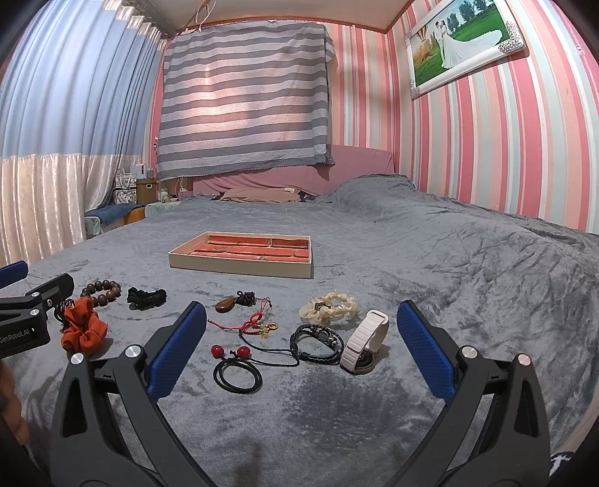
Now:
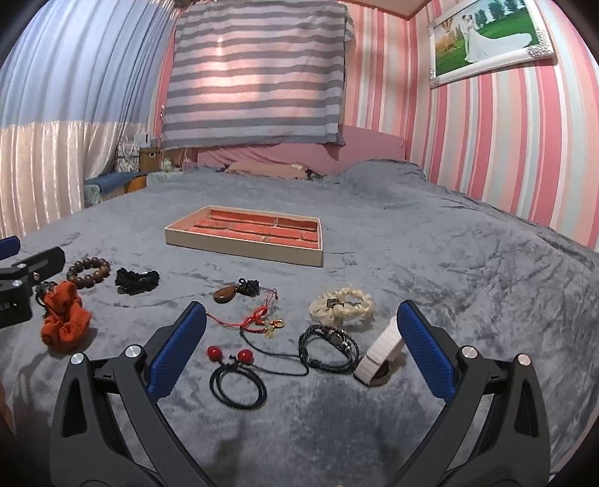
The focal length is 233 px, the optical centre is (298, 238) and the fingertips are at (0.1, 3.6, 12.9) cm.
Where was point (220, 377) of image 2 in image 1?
[222, 369]
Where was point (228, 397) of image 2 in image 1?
[229, 384]
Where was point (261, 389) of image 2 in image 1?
[257, 377]
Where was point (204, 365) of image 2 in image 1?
[209, 361]
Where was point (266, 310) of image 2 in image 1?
[261, 315]
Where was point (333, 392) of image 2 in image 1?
[321, 379]
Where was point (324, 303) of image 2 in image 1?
[312, 307]
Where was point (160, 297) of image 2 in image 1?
[168, 310]
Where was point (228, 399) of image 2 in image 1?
[229, 385]
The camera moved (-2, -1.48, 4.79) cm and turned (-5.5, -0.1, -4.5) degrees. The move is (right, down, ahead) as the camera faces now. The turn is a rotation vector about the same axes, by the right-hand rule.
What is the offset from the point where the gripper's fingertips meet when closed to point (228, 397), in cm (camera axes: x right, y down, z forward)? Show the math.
Same point in image 1: (229, 384)
Lens distortion: too large to triangulate
Depth: about 15.9 cm
Right of the camera: about -6.1 cm
Down from the camera: about 13.7 cm
From the fingertips = (right, down, depth) - fingertips = (-6.1, 13.7, 15.9) - (0.1, 3.6, 12.9) = (-6.2, 10.1, 3.0) cm
Is that point where the fingertips would close? no
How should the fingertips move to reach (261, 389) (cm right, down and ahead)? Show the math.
Same point in image 1: (257, 377)
Lens distortion: too large to triangulate
Depth: about 17.5 cm
Right of the camera: about -3.4 cm
Down from the camera: about 13.6 cm
From the fingertips = (right, down, depth) - fingertips = (-3.4, 13.6, 17.5) - (0.1, 3.6, 12.9) = (-3.5, 10.0, 4.6) cm
Is that point where the fingertips would close? no
